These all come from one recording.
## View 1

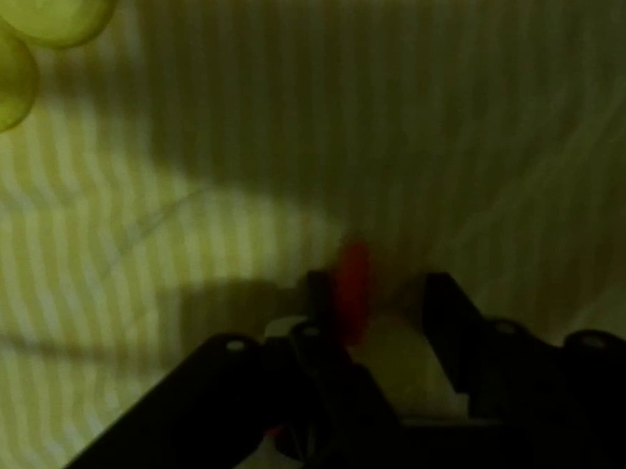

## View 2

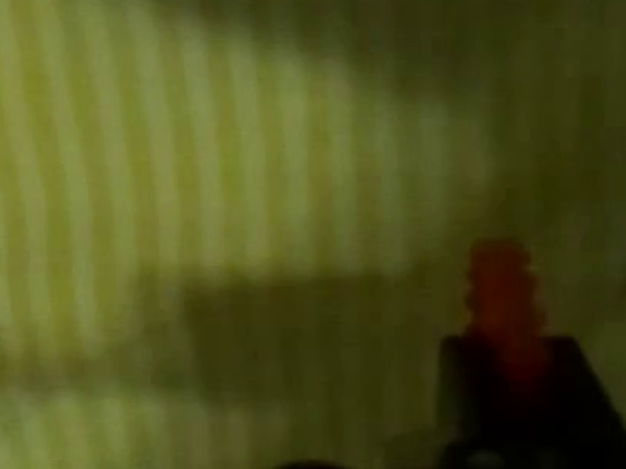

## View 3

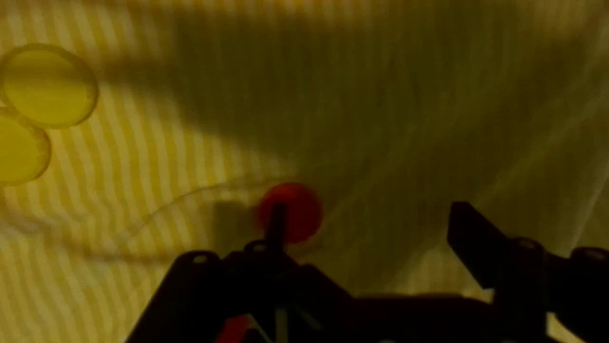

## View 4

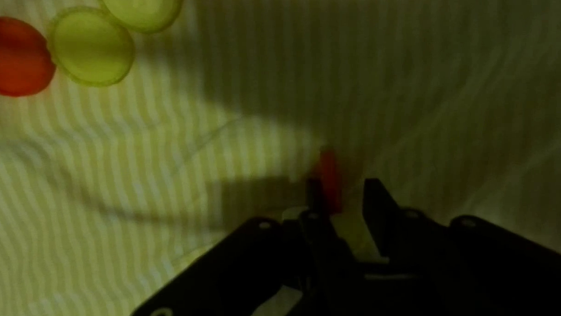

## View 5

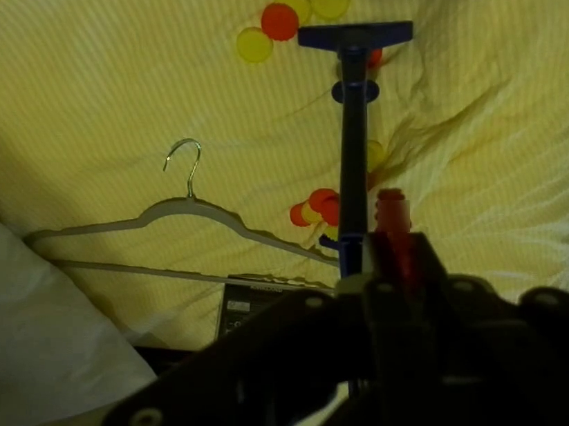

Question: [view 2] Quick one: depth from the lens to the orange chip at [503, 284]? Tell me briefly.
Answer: The orange chip at [503, 284] sits about 0.171m away.

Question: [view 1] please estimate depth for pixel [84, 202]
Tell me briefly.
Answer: I'd estimate 0.147m.

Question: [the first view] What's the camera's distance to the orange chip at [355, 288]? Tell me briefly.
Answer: Somewhere near 0.159m.

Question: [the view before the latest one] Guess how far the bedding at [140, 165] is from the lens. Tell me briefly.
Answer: 0.167m, roughly.

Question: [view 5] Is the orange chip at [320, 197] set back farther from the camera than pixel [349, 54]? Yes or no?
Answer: yes

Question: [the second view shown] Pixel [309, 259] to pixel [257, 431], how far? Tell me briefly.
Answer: Straight line: 0.038m.

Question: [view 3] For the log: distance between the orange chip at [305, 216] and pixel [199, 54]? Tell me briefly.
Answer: Just about 0.085m.

